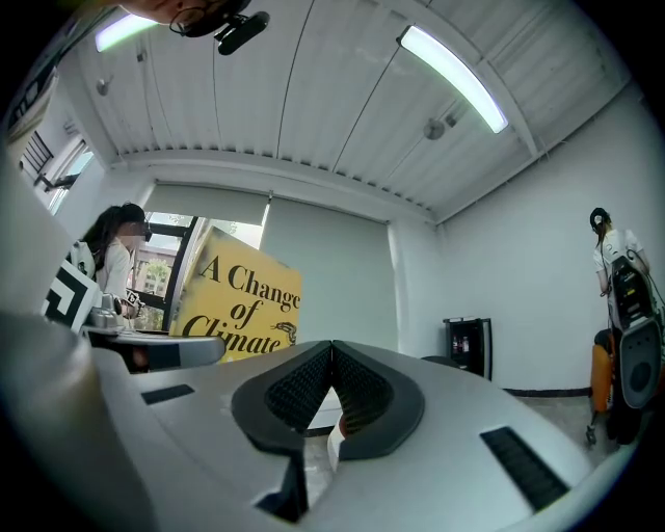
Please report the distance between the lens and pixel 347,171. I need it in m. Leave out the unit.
1.94
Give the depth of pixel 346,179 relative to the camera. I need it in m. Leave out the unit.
2.01
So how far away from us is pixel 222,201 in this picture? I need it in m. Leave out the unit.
1.66
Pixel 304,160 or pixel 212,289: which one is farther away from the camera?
pixel 304,160
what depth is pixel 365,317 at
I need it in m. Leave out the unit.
1.77
